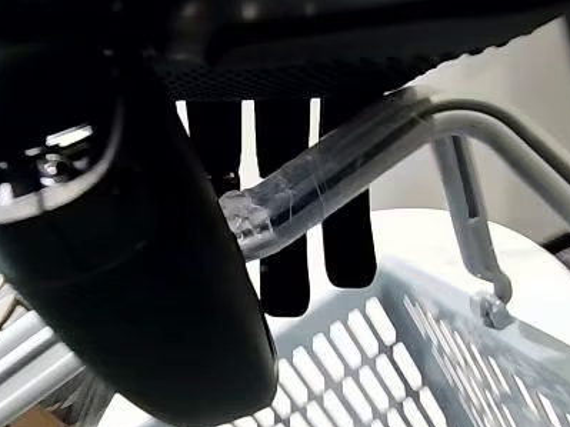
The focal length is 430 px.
<question>Estimate the camera's range to point (250, 289). Use inches. Leave out the unit.</question>
<answer>2.8</answer>
<question>Need to know the nearer one: point (465, 133) or point (355, 37).</question>
<answer>point (355, 37)</answer>
<question>Identify the one closer to the camera: point (246, 276) or point (263, 186).</question>
<answer>point (246, 276)</answer>
<question>Give me the range from the camera to point (203, 86). Use inches. Leave out the unit.</question>
<answer>2.8</answer>
<question>I'd like to know the distance between point (263, 186) and point (355, 37). Use inches. Leave out the unit.</question>
<answer>1.7</answer>
<question>Let me know the depth of point (397, 82). Use inches. Leave out the unit.</question>
<answer>3.2</answer>
